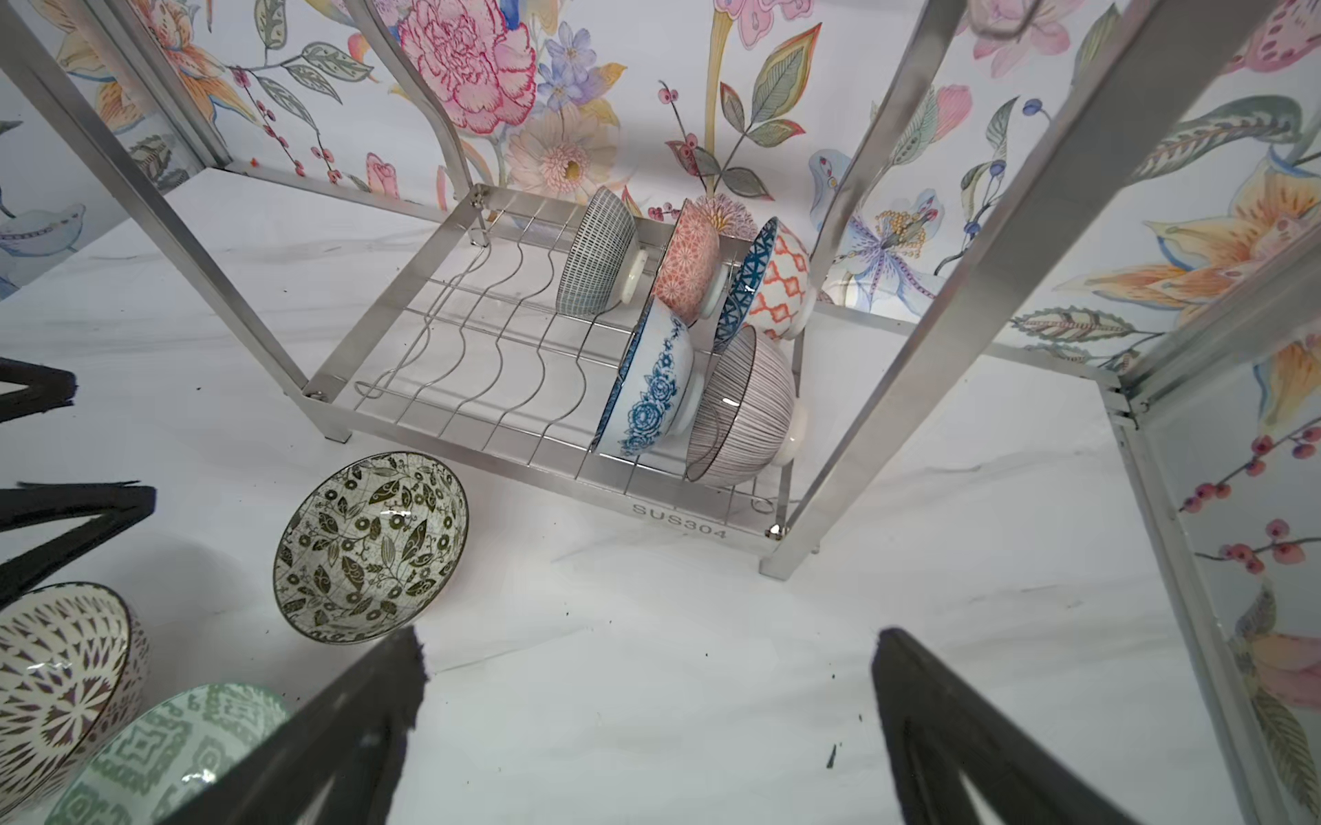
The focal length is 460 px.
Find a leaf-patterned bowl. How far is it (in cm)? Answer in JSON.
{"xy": [373, 537], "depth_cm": 34.0}
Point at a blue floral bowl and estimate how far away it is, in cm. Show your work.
Pixel: (658, 388)
Edge pixels: (632, 457), (682, 322)
Size in pixels = √((682 - 632)² + (457 - 322)²) = 144 px
Actual size ≈ 9.3 cm
Depth = focal length × actual size / size in pixels = 460 × 9.3 / 144 = 29.7 cm
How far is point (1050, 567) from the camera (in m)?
0.355
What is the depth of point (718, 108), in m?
0.445
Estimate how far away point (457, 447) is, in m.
0.336
